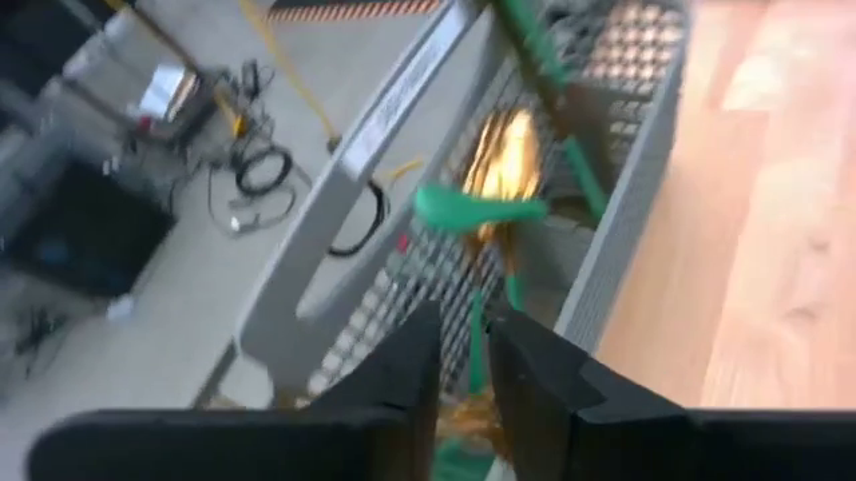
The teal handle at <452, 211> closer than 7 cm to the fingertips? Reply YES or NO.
YES
